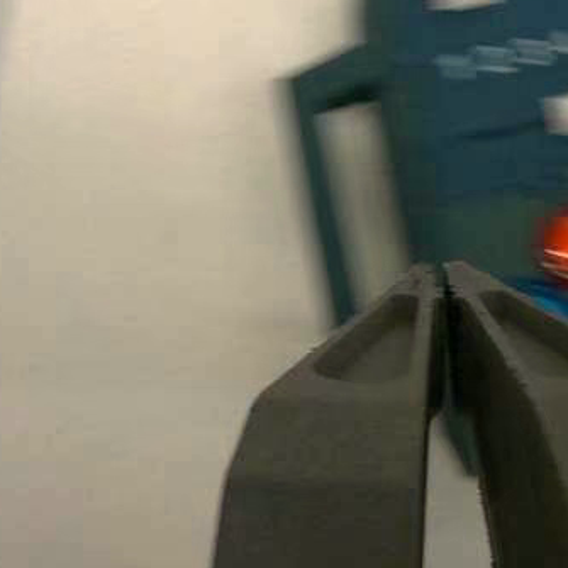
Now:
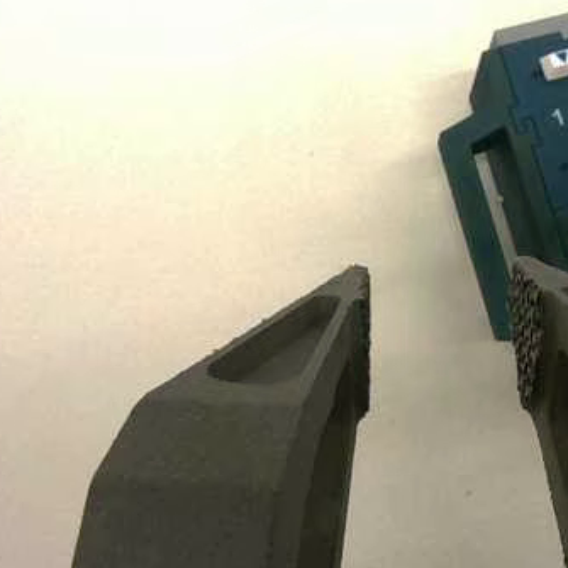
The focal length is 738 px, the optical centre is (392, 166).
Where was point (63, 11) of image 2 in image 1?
out of view
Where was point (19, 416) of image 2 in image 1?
[118, 113]
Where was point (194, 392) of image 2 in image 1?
on the gripper
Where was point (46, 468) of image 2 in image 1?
[130, 187]
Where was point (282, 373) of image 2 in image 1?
on the gripper
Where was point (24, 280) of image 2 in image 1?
out of view
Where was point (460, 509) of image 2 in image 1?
out of view
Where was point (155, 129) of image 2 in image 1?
out of view
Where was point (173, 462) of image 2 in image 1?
on the gripper
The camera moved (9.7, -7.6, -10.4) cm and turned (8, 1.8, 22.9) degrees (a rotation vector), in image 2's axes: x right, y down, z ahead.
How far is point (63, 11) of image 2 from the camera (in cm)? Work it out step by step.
Match in image 1: out of view, so can't triangulate
Estimated depth ≈ 52.2 cm
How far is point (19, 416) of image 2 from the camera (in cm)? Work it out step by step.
Match in image 1: (118, 113)
Lens distortion: small
Corrected for the turn = (118, 113) rotated by (-8, -1.8, -22.9) degrees = (111, 332)
Parallax in x = 111 - 19 = 92 px
Pixels from centre = 111 - 392 = -281 px
Depth = (focal length × move right - pixels from centre × move ahead) / parallax = (738 × 9.7 - (-281) × (-10.4)) / 92 = (7158.6 - 2922.4) / 92 = 4236.2 / 92 = 46.0 cm
